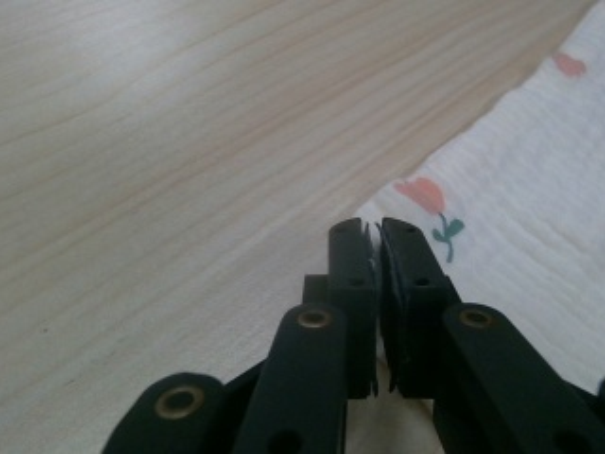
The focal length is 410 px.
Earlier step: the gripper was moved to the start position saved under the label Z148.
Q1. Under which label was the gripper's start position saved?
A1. The start position was saved under the label Z148.

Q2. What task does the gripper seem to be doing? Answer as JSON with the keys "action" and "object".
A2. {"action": "gripping or handling the corner", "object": "cloth"}

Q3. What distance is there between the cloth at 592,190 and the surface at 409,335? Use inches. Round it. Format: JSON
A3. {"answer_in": 4}

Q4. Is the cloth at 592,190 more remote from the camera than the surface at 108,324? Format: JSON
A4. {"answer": true}

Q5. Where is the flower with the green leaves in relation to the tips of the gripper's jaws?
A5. The flower is next to the tips of the gripper's jaws, just to their right.

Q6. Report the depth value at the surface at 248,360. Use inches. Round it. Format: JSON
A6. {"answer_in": 4}

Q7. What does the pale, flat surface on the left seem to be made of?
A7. Wood or a wood-look material

